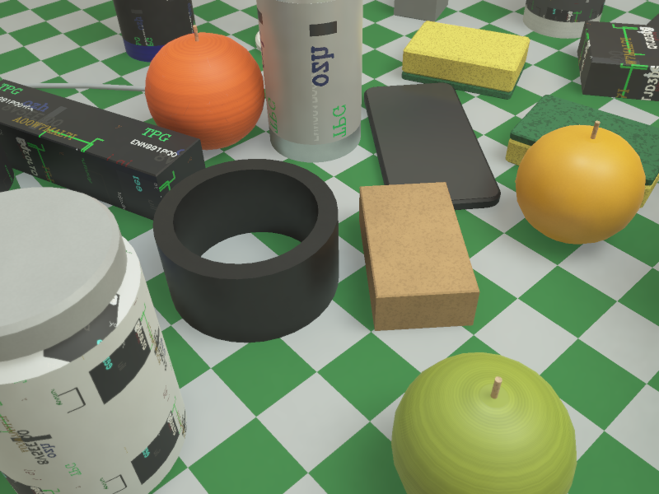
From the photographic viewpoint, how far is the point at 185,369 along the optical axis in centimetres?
32.4

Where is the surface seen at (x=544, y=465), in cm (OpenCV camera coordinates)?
(7.5, 7.6, 22.4)

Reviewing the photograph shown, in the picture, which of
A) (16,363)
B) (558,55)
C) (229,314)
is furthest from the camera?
(558,55)

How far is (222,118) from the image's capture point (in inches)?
16.57

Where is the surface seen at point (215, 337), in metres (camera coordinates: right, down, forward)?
(-0.060, 0.048, 0.338)

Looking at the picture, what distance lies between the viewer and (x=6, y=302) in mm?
195

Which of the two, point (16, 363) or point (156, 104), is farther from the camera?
point (156, 104)

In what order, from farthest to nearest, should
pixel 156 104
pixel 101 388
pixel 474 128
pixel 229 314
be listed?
pixel 474 128 → pixel 156 104 → pixel 229 314 → pixel 101 388

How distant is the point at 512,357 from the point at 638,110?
27.1 cm

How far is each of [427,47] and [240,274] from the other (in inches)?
11.70

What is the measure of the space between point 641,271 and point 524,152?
0.11m

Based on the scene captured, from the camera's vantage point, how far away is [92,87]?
1.733 ft

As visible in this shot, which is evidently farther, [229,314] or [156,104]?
[156,104]

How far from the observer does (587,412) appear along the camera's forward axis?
30.2cm

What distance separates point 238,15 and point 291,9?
277mm

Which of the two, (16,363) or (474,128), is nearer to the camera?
(16,363)

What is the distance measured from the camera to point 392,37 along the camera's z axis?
1.929 ft

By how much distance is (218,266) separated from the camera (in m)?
0.31

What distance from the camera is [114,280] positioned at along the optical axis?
0.696 ft

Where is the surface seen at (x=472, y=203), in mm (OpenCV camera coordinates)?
(90, -27, 405)

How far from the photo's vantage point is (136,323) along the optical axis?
0.738ft

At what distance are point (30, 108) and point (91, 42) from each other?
0.19 m

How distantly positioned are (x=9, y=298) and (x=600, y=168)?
11.29 inches
